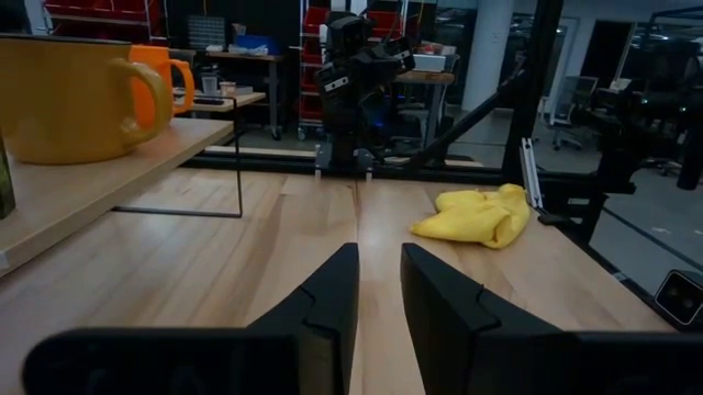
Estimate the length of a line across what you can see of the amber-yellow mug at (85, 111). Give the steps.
Actual size ~ 9.5 cm
Opposite edges: (85, 40), (85, 161)
Apparent size = 161 - 40 = 121 px
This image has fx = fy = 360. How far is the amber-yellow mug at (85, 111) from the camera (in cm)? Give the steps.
Depth = focal length * actual size / apparent size = 360 * 9.5 / 121 = 28.3 cm
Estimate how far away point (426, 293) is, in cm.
8.3
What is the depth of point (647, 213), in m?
3.00
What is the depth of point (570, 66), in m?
4.97
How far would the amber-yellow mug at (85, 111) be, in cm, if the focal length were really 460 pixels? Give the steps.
Depth = focal length * actual size / apparent size = 460 * 9.5 / 121 = 36.1 cm
